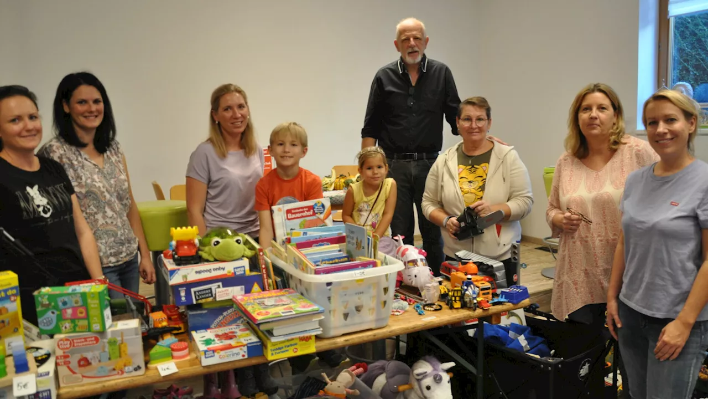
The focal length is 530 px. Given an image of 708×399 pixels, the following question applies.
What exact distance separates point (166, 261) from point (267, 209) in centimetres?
69

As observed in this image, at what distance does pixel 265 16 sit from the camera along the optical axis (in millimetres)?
5309

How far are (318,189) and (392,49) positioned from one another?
3926 mm

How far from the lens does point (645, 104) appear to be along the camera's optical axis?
185 centimetres

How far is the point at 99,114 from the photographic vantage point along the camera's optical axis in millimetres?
2164

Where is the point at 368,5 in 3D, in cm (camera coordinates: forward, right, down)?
(582, 16, -213)

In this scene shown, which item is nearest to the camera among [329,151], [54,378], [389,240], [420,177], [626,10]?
[54,378]

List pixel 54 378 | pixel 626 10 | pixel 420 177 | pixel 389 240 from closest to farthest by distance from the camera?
pixel 54 378 < pixel 389 240 < pixel 420 177 < pixel 626 10

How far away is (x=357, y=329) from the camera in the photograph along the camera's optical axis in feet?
5.82

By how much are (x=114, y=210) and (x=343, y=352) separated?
1.56 m

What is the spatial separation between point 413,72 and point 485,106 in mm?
810

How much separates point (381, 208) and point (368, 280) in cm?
102

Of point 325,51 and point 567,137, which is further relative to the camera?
point 325,51

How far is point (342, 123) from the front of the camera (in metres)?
5.82

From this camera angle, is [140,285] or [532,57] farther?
[532,57]

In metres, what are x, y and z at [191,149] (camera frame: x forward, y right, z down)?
(5.11, -1.57, -0.48)

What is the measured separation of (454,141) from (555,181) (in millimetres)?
4255

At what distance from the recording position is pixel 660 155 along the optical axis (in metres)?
1.81

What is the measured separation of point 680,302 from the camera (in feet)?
5.69

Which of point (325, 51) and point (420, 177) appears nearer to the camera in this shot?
point (420, 177)

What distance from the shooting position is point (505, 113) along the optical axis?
6.26 meters

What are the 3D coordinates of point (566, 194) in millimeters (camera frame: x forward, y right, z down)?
(2215, 891, -22)

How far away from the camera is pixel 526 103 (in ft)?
19.5
